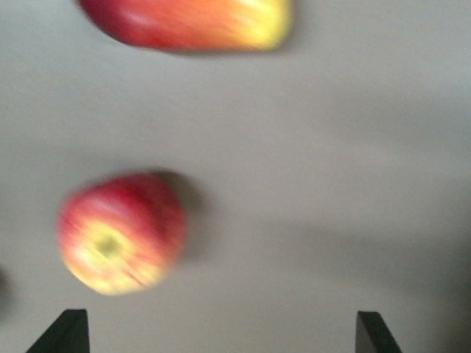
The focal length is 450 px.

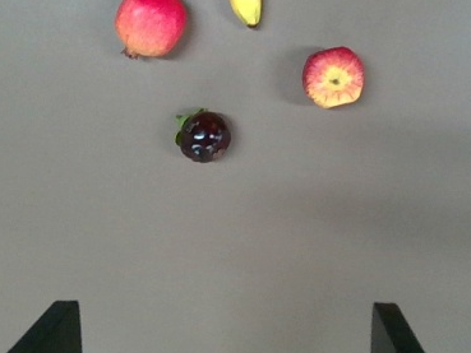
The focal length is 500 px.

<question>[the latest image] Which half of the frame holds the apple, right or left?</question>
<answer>right</answer>
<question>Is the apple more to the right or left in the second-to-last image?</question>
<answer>left</answer>
